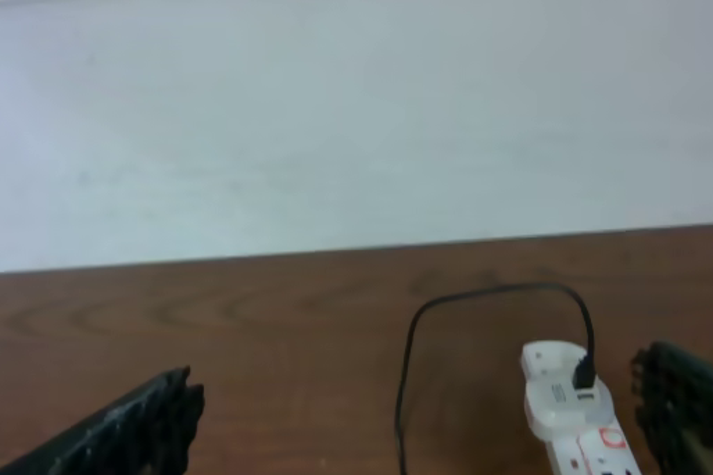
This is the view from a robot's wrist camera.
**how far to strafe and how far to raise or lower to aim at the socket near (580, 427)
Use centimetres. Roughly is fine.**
right 15 cm / down 23 cm

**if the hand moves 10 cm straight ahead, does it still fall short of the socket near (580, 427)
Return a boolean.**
true

